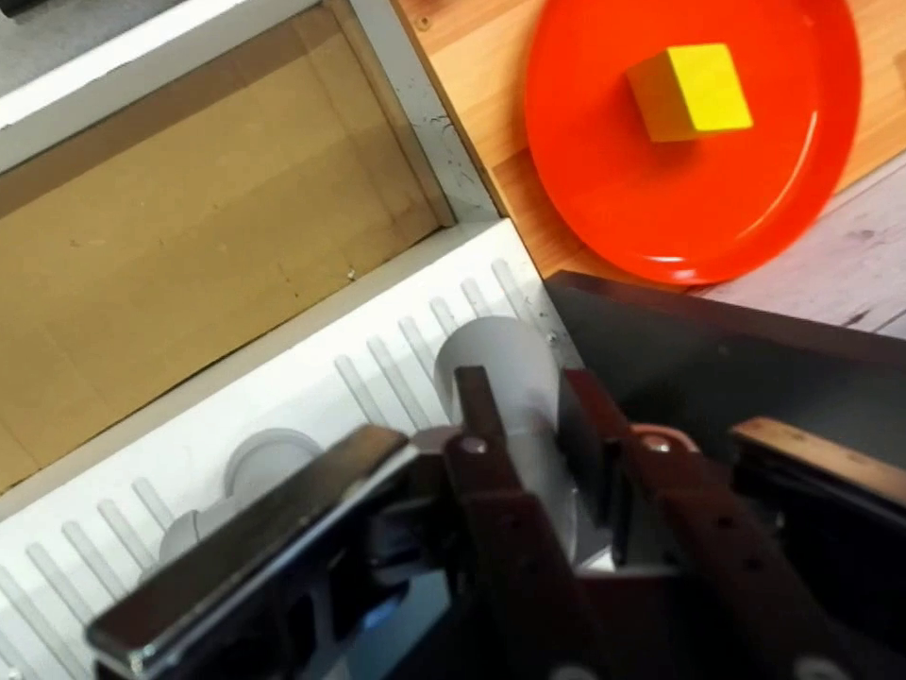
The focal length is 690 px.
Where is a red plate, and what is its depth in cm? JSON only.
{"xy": [596, 203], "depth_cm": 33.6}
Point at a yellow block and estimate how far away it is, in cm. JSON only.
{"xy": [703, 93], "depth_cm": 29.4}
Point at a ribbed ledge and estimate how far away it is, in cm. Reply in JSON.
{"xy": [316, 377], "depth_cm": 34.1}
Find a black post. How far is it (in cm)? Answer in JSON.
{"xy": [698, 363], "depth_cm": 23.2}
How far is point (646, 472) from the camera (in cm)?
11.8
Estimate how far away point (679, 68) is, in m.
0.292
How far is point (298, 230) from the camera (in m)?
0.420
